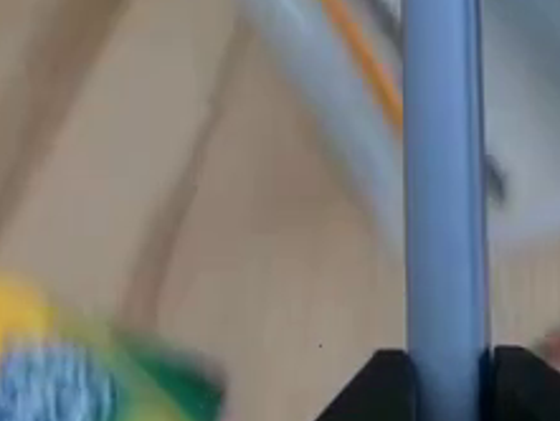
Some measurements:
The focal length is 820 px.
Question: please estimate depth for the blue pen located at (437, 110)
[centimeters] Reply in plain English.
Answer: Measured from the camera, the blue pen located at (437, 110) is 10.1 cm away.

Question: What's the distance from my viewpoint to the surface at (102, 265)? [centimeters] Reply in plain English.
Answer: The surface at (102, 265) has a depth from the camera of 25.1 cm.

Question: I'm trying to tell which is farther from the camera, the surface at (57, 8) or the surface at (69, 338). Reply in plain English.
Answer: Of the surface at (57, 8) and the surface at (69, 338), the camera is farther from the surface at (57, 8).

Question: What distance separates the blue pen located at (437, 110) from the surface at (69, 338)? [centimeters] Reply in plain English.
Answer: Straight-line distance, the blue pen located at (437, 110) to the surface at (69, 338): 13.3 cm.

